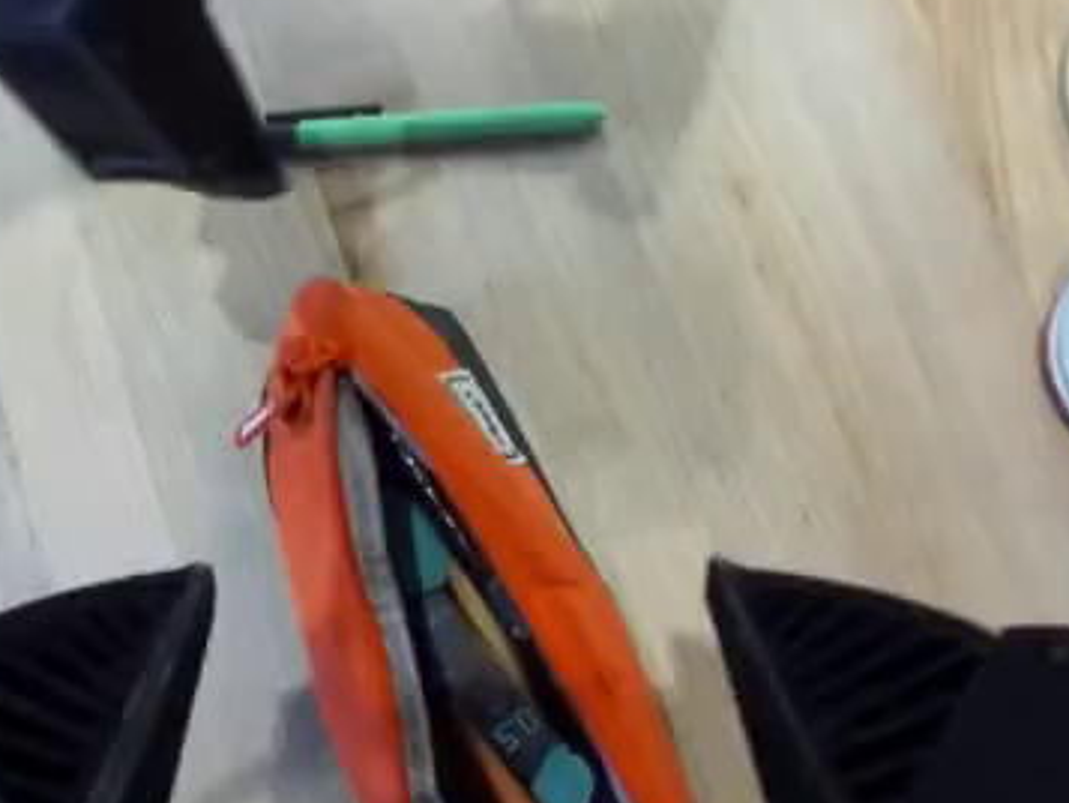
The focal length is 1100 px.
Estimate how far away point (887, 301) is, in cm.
39.3
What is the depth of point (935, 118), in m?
0.40
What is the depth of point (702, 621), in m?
0.38
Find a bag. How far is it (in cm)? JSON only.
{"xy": [489, 711], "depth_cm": 34.5}
